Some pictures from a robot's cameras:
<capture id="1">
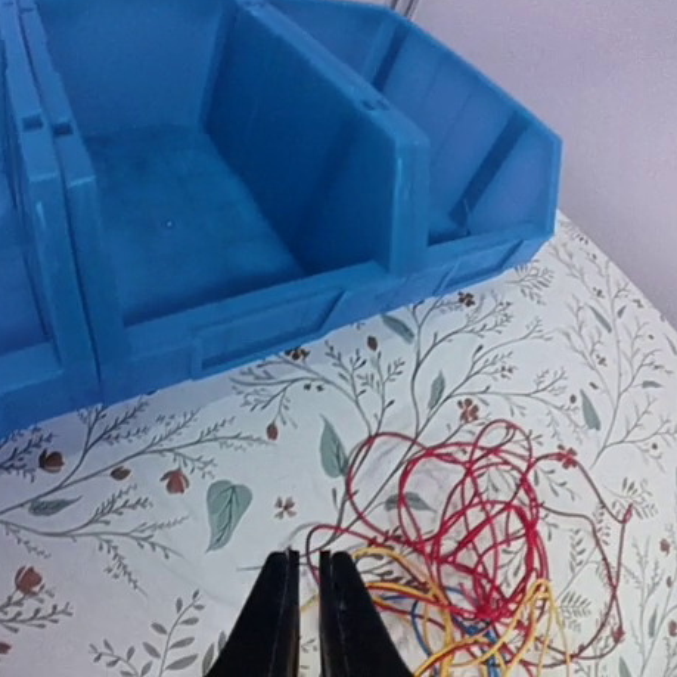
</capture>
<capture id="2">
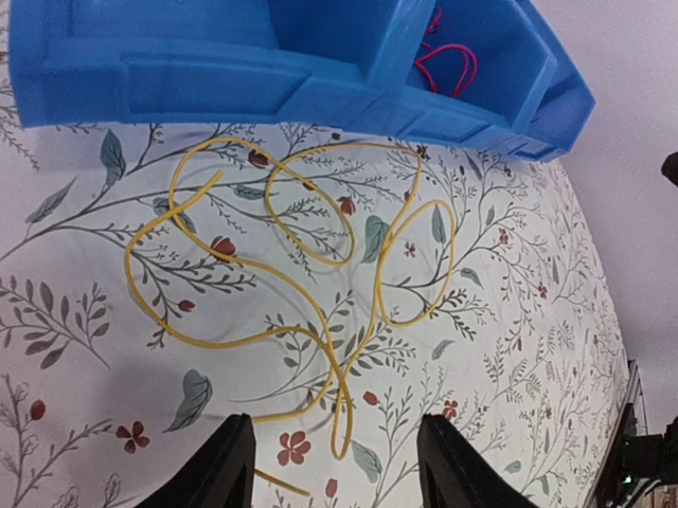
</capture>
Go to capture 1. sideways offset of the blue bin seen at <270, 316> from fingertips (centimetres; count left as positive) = 1.7
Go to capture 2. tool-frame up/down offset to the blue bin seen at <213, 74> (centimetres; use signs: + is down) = -9.5
